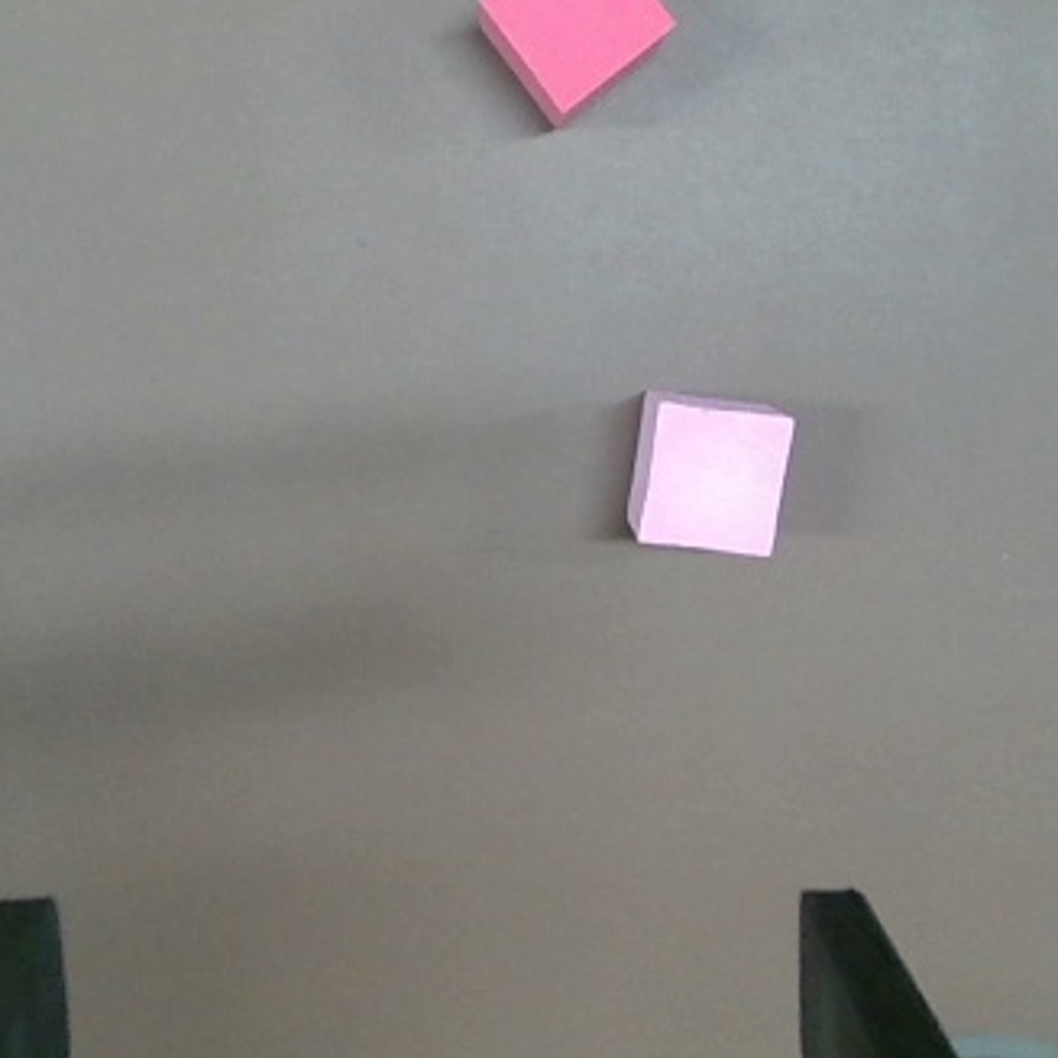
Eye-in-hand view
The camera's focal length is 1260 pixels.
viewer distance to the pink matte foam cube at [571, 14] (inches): 20.0
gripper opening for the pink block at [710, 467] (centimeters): 6.4
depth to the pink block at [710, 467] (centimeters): 55.0
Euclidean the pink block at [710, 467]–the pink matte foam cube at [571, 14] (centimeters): 19.9
